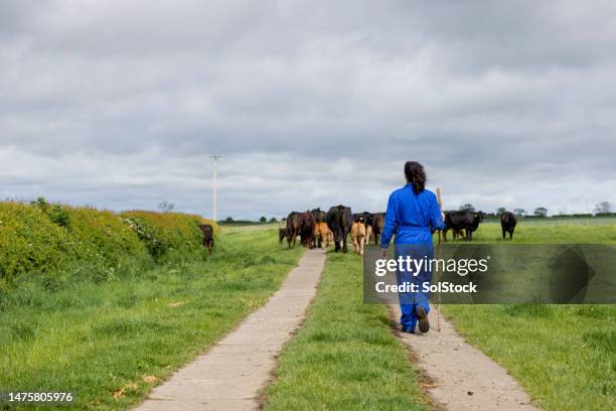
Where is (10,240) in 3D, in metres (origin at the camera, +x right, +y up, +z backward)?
(-6.60, -0.77, -15.19)

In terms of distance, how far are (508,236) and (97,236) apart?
103 feet

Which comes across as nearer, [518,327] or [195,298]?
[518,327]

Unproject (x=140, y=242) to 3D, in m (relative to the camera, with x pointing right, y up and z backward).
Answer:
(-6.04, -1.32, -24.66)

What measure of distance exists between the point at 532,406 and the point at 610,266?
16890mm

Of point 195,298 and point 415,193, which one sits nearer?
point 415,193

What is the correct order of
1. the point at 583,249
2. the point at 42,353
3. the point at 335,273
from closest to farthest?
the point at 42,353, the point at 335,273, the point at 583,249

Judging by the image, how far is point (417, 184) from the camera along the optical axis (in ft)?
32.7

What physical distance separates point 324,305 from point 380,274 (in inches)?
254

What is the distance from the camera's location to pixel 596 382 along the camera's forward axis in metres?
6.87

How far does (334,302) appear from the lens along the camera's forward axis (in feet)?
43.5

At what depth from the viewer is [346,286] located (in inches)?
656

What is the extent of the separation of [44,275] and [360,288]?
7.36 m

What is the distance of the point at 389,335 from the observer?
9.21m

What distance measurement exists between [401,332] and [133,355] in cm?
406

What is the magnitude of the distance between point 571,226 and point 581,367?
57.0 metres

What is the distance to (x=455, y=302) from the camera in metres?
14.3

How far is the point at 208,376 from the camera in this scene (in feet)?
23.5

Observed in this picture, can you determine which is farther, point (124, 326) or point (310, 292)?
point (310, 292)

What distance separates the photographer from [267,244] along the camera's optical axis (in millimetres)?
46531

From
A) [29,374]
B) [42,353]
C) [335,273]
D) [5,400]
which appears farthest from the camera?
[335,273]

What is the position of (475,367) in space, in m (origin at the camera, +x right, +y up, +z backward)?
(1.88, -1.81, -7.67)

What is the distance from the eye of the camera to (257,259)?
2667 cm
